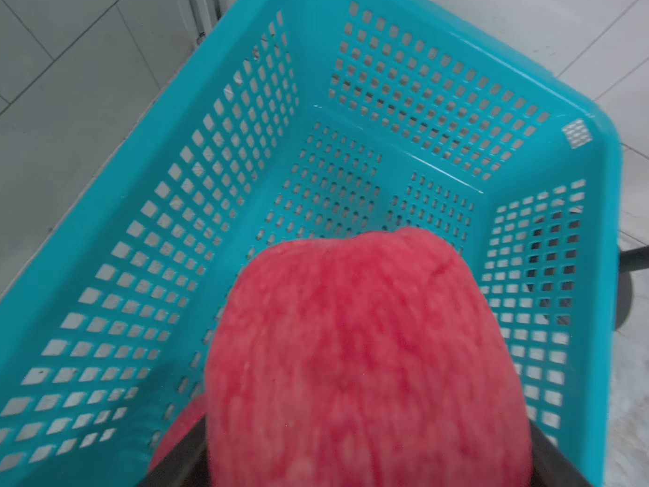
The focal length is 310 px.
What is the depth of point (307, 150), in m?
0.270
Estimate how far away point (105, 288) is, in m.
0.145
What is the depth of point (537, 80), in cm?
21.7
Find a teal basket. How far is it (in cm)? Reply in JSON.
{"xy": [346, 116], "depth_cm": 28.5}
